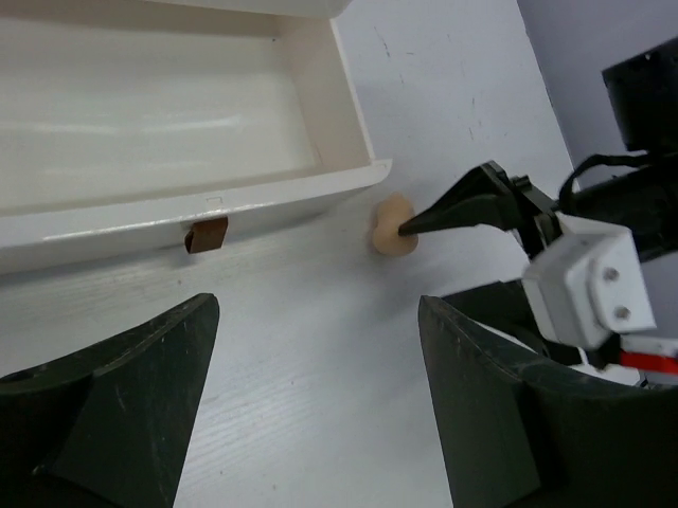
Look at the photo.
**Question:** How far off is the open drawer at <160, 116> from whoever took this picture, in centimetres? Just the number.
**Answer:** 28.7

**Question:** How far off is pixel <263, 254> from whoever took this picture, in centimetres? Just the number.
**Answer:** 31.6

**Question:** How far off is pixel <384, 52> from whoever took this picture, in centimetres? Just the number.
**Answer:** 41.9

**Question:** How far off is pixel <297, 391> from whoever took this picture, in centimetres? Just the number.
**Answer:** 31.1

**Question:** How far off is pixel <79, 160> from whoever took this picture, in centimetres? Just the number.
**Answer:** 26.0

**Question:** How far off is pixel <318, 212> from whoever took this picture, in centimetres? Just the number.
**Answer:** 34.0

